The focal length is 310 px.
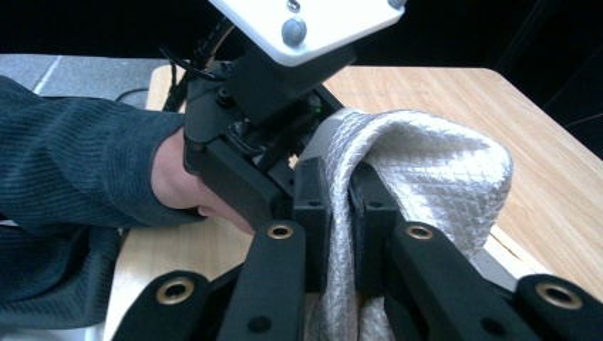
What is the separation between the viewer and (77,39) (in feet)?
3.38

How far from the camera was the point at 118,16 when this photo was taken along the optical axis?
3.164ft

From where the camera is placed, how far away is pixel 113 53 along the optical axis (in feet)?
3.56

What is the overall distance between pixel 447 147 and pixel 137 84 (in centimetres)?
133.4

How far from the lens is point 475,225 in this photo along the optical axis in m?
0.09

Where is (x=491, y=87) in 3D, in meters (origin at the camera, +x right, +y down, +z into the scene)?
(0.328, -0.142, 0.528)

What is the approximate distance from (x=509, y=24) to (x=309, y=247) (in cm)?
151.2

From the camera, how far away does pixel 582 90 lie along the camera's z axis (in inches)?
44.97

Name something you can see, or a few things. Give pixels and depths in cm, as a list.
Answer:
- white quilted cloth (427, 171): 9.4 cm

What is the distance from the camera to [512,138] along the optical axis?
0.43m

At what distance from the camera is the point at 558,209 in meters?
0.35

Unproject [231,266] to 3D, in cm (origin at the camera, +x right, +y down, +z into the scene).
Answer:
(-5.7, 7.9, 25.4)

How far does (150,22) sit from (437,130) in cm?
113.1

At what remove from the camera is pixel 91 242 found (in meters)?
0.24

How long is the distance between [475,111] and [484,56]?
3.408 feet

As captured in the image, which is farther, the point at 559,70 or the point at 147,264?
the point at 559,70

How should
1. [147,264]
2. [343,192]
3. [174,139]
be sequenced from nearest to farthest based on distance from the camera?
1. [343,192]
2. [174,139]
3. [147,264]

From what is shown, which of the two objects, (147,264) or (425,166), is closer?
(425,166)
